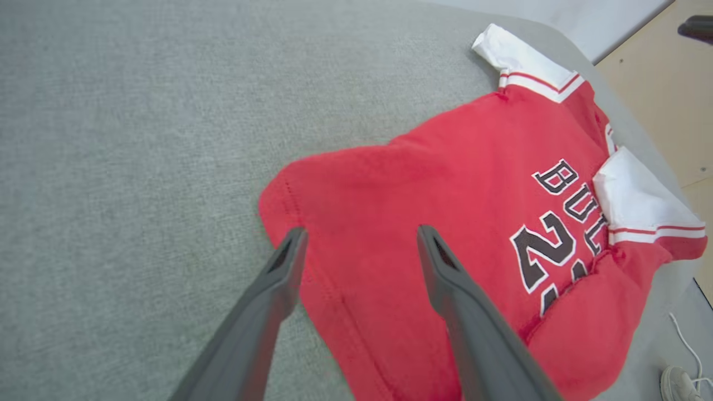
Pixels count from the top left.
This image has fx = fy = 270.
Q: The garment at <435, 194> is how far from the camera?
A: 7.2 inches
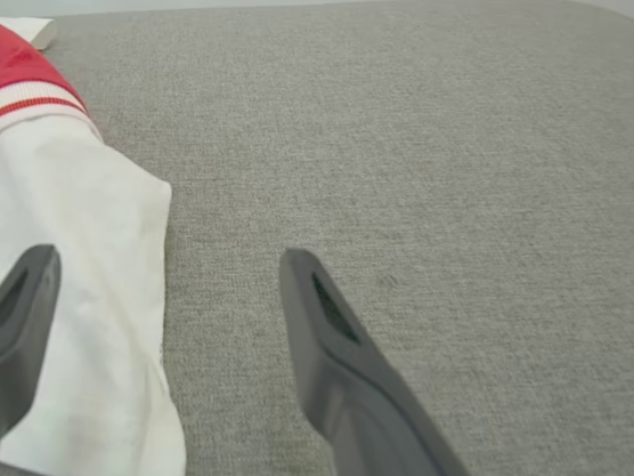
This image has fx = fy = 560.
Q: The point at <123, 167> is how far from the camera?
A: 6.5 inches
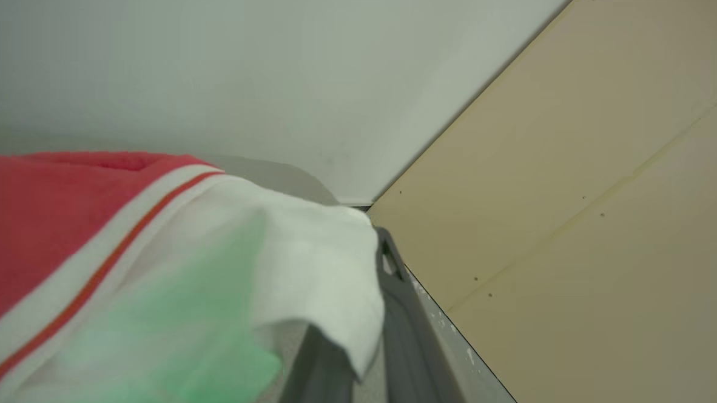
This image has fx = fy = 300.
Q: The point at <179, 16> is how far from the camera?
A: 15.5 inches
